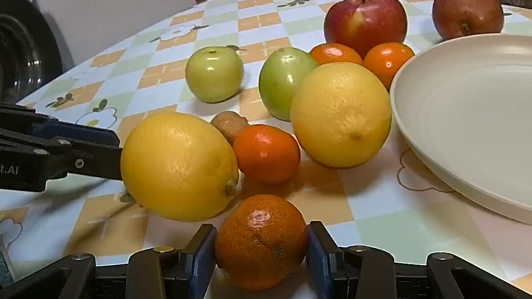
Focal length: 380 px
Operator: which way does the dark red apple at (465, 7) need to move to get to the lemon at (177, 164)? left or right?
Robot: Left.
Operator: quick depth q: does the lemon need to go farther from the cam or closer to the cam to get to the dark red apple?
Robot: Farther.
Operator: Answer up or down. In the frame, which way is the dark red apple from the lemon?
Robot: Up.
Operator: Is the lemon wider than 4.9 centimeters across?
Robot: Yes.
